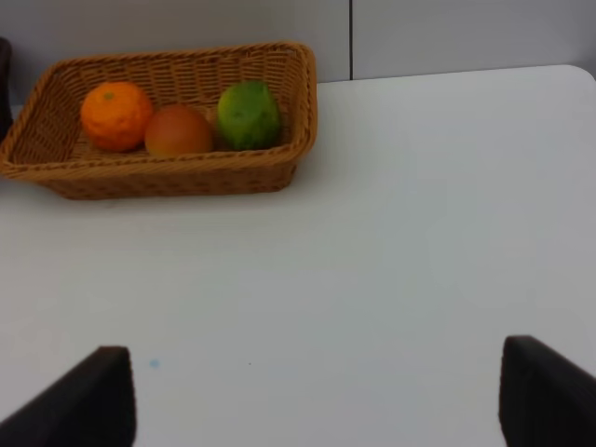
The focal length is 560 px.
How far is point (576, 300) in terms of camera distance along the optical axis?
1.417 ft

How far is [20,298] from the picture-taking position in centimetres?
48.7

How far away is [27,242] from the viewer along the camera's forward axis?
0.53 m

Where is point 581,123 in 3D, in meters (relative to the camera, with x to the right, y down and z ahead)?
(0.288, -0.105, 0.574)

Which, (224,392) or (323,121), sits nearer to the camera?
(224,392)

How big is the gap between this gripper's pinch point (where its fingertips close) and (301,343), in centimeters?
31.5

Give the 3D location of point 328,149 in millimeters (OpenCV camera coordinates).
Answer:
(33, -81, 585)

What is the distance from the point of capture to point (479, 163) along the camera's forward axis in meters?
0.55

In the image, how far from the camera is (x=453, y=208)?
511 mm

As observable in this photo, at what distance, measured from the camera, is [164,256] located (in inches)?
19.84

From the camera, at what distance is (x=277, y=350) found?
42.7 centimetres

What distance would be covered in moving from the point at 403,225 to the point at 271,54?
251 millimetres

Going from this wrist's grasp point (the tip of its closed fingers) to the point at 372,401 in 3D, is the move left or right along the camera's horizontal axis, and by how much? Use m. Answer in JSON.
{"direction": "right", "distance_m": 0.048}

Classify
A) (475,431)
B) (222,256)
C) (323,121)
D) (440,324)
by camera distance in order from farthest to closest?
(323,121) → (222,256) → (440,324) → (475,431)

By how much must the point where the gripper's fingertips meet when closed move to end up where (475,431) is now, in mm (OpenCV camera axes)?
(113, 103, 252)

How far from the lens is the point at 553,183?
0.52 m

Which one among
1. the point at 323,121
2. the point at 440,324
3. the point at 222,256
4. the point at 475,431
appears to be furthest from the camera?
the point at 323,121

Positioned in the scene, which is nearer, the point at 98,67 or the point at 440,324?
the point at 440,324

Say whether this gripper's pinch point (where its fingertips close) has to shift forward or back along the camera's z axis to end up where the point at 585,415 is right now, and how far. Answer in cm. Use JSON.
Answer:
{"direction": "back", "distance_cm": 3.3}

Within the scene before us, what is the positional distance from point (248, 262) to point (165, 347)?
0.332 ft

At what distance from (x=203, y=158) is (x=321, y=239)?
0.415 ft

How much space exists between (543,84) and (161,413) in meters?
0.52

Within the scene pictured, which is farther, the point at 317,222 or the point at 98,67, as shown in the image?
the point at 98,67

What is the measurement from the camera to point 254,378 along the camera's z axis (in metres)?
0.41

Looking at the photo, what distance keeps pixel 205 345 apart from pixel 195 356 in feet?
0.04

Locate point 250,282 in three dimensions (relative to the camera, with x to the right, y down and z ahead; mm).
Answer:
(-39, 47, 474)

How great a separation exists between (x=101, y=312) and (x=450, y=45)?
0.47 meters
